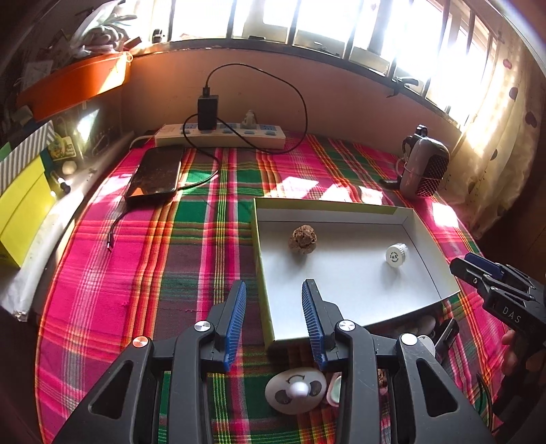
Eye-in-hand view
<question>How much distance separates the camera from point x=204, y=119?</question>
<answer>34.0 cm</answer>
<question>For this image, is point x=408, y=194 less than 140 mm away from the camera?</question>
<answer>Nope</answer>
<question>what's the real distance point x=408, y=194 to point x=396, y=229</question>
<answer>12.4 cm</answer>
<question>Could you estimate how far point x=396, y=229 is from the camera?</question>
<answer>27.9 cm</answer>
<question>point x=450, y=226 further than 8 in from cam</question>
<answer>Yep</answer>
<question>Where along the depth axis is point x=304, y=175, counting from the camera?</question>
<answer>33.4 cm</answer>
